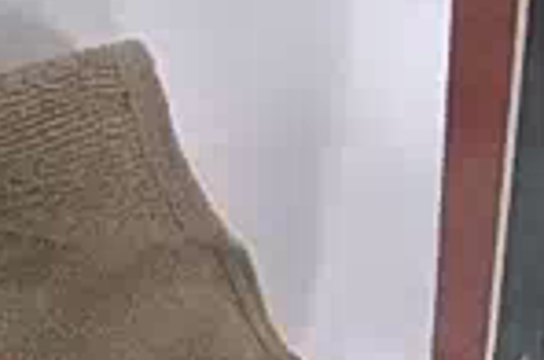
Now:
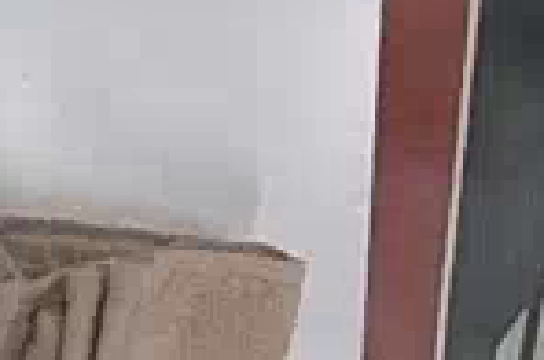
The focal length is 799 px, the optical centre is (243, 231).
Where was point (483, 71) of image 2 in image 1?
[537, 26]
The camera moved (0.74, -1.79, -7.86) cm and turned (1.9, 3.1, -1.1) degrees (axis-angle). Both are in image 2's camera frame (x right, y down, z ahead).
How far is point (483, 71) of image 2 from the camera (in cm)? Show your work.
Match in image 1: (537, 26)
Lens distortion: small
Corrected for the turn = (537, 26) rotated by (-1.9, -3.1, 1.1) degrees = (490, 63)
Shift in y = 63 - 71 = -8 px, too small to triangulate
Estimated depth ≈ 318.1 cm
